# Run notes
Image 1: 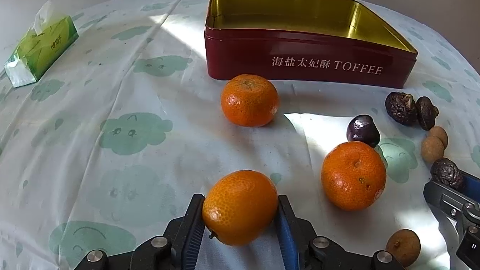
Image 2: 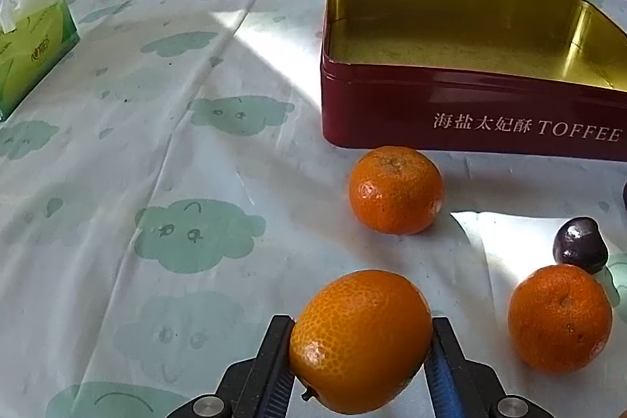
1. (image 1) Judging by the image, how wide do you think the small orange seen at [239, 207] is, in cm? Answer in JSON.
{"result_cm": 3.8}
